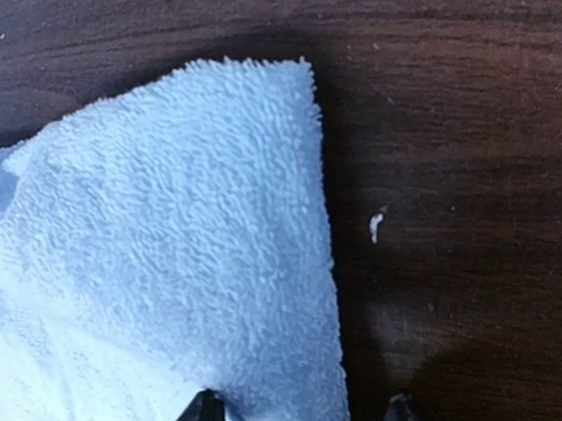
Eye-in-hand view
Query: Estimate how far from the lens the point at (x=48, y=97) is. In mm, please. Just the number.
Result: 155
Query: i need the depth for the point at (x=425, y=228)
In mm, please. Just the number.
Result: 92
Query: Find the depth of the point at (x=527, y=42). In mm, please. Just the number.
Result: 76
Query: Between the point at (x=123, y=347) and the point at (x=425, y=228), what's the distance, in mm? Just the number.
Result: 74
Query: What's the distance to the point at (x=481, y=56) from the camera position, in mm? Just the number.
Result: 81
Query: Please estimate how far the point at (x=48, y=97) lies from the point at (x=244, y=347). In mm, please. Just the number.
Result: 130
